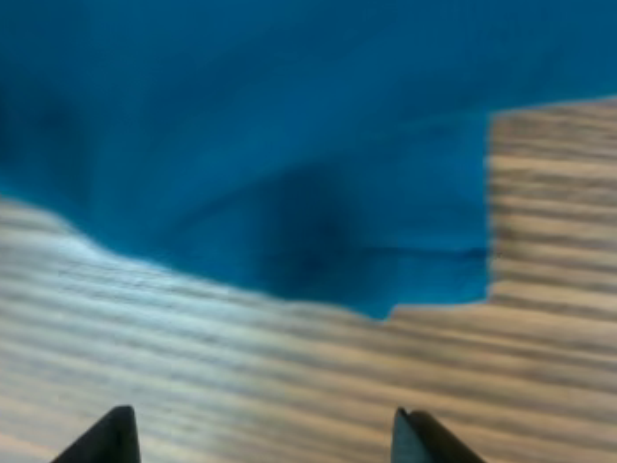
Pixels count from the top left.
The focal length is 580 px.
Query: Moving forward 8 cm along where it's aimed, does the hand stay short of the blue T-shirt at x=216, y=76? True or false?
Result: false
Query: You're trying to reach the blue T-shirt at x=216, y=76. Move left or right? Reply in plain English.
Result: The blue T-shirt at x=216, y=76 is positioned to the gripper's left.
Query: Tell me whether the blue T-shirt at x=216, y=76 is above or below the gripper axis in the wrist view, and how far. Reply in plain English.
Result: The up/down move of the end effector in its own frame that lines it up with the blue T-shirt at x=216, y=76 is 5.2 cm up.
